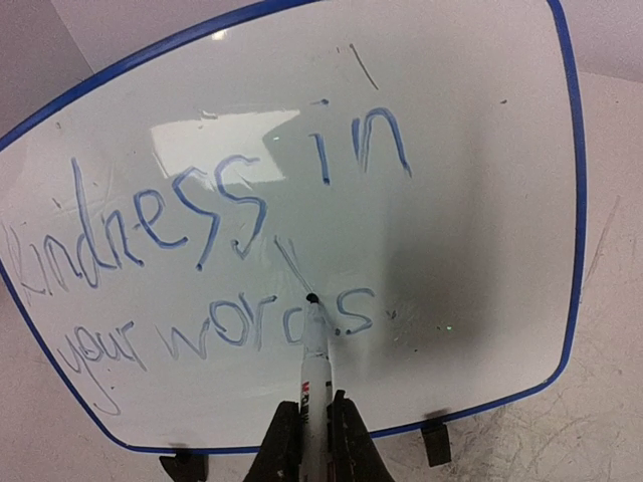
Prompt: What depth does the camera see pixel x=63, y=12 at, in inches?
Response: The camera is 20.1 inches from pixel x=63, y=12.

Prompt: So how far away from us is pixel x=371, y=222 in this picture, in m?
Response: About 0.125 metres from the camera.

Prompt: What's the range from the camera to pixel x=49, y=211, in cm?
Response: Its depth is about 13.1 centimetres.

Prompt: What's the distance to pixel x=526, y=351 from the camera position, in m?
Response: Somewhere near 0.144 metres.

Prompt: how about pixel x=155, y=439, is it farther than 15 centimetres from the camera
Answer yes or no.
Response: yes

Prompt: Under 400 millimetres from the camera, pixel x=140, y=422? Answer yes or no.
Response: yes

